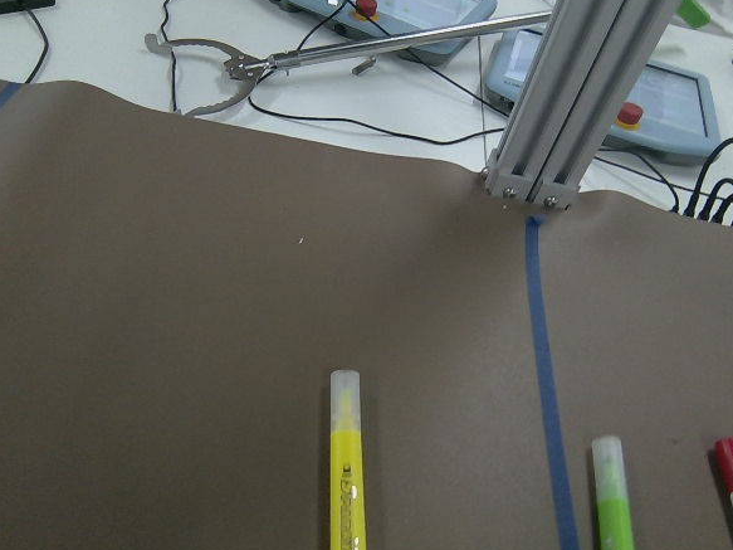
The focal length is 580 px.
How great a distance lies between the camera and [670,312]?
40.1 centimetres

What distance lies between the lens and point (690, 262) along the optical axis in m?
0.439

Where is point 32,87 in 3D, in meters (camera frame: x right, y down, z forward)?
(-0.252, -0.141, 0.445)

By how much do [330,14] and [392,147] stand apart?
0.810 ft

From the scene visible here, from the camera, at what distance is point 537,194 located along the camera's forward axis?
1.426ft

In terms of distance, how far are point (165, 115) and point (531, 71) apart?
0.890 feet

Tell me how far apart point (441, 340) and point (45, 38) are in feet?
2.013

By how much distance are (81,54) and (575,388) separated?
63.8 centimetres

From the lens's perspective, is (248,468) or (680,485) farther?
(680,485)

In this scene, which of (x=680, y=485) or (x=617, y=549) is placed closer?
(x=617, y=549)

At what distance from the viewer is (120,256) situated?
0.356m

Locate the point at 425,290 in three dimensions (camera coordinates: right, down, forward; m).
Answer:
(0.038, 0.010, 0.377)

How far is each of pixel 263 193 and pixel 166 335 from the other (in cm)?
13.1

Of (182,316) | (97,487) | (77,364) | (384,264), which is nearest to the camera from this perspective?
(97,487)

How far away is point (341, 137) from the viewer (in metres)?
0.646

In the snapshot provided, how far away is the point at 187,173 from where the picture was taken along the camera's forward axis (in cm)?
41.2

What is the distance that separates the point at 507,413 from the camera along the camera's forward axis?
327mm

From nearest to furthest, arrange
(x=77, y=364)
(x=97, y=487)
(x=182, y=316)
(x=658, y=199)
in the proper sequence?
1. (x=97, y=487)
2. (x=77, y=364)
3. (x=182, y=316)
4. (x=658, y=199)

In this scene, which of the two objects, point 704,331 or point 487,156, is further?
point 487,156

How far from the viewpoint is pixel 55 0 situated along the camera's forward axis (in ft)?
2.411

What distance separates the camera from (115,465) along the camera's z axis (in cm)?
27.6

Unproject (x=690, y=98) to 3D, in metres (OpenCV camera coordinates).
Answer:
(0.435, -0.236, 0.772)

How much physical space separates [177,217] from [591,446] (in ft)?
0.947
